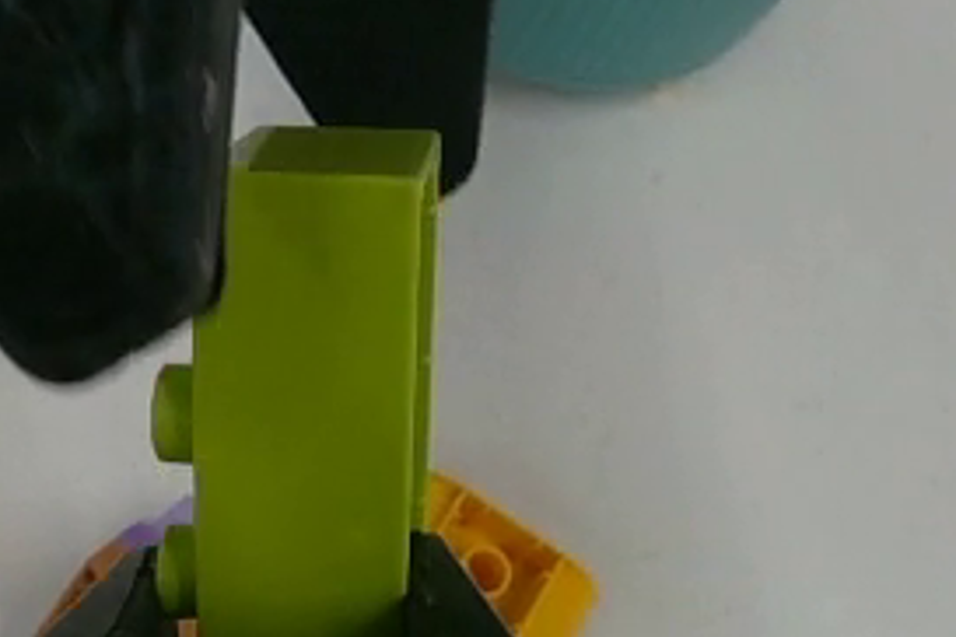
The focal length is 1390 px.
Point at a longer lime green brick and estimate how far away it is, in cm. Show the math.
Position in the image: (299, 411)
Opposite edges: (198, 479), (426, 486)
Apparent size = √((426 − 198)² + (486 − 479)²) = 228 px
True size ≈ 2.0 cm
Distance from the camera = focal length × true size / apparent size = 1390 × 2.0 / 228 = 12.2 cm
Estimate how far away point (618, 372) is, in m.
0.400
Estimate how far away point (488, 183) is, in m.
0.412
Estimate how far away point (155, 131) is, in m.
0.077
